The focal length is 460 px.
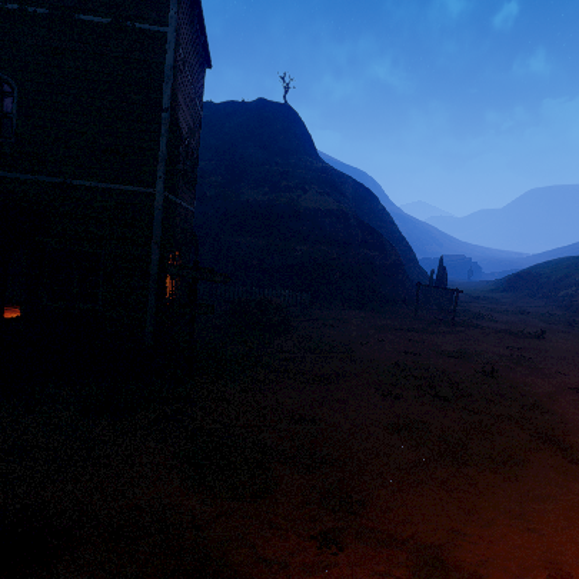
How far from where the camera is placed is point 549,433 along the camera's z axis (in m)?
11.2

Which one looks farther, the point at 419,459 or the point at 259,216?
the point at 259,216

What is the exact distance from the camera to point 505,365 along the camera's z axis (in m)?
17.9

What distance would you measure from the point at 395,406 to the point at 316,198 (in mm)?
29608

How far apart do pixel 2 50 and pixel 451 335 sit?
21.9 metres

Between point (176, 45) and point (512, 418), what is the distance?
43.9 feet

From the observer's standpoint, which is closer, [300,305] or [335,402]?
[335,402]

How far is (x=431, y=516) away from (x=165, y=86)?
11.1 metres

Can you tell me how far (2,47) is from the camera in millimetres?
11084

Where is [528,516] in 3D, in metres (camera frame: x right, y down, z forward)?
(3.96, 3.76, 7.60)

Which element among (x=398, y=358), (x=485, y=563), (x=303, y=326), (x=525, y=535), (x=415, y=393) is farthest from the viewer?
(x=303, y=326)

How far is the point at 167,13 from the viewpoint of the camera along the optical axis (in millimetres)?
11362

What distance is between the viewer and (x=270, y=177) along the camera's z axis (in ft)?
141

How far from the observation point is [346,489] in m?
7.91

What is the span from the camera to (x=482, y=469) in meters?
9.08

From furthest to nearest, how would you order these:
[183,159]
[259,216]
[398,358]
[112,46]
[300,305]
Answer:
[259,216] > [300,305] > [398,358] > [183,159] > [112,46]

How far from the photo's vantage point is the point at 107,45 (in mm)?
11301

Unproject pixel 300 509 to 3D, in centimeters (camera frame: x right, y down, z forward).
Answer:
(19, 343, 720)

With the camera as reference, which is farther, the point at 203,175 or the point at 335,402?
the point at 203,175

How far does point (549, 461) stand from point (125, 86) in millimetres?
13215

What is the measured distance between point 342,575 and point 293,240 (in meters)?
29.0

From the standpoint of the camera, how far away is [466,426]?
1142 cm

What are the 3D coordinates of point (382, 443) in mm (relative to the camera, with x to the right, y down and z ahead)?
(2025, 3340, 9951)
